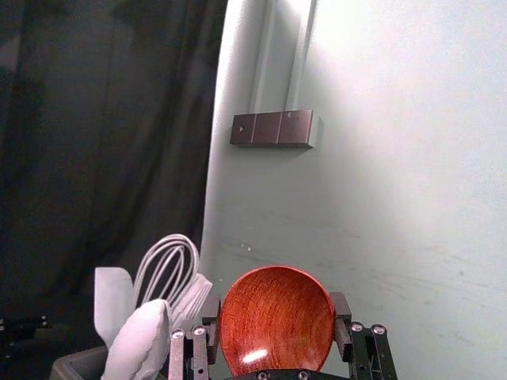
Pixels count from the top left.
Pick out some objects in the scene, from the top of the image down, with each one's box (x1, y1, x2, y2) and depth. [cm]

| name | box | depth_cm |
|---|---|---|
| black curtain | [0, 0, 227, 314] | 77.5 |
| white spatula | [94, 267, 135, 349] | 27.3 |
| white brush | [170, 273, 212, 331] | 24.1 |

